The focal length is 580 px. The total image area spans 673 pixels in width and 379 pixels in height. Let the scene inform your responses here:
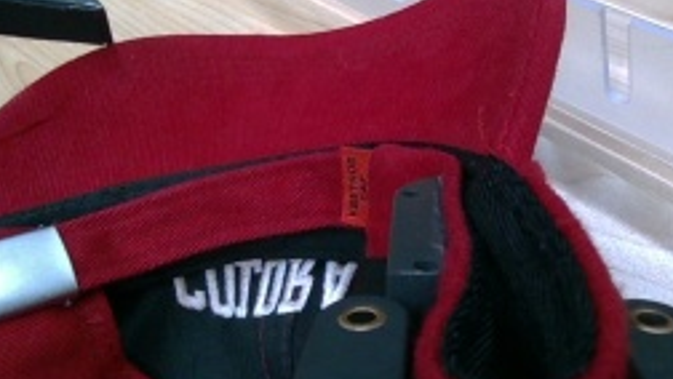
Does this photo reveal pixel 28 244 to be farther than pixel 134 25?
No

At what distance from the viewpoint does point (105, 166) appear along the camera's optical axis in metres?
0.203

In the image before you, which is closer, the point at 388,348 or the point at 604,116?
the point at 388,348

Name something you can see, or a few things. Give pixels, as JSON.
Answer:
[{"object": "black sweatband", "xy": [516, 289]}]

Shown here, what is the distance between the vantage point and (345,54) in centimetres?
21.2

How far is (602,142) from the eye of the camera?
0.737 ft

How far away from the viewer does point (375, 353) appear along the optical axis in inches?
2.65

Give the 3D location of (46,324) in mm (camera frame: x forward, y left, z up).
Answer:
(174, 80, -38)

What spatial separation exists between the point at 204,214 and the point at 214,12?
0.216 meters

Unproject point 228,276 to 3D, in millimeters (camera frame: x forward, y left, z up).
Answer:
(180, 32, -26)

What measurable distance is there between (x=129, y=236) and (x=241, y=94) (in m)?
0.066

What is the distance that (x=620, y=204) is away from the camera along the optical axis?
20.9 centimetres

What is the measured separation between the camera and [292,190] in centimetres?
17.6

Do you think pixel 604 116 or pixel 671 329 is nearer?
pixel 671 329

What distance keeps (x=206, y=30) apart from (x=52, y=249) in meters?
0.207

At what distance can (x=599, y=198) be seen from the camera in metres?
0.213

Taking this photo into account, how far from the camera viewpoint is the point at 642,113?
0.196 m

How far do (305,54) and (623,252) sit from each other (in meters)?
0.138
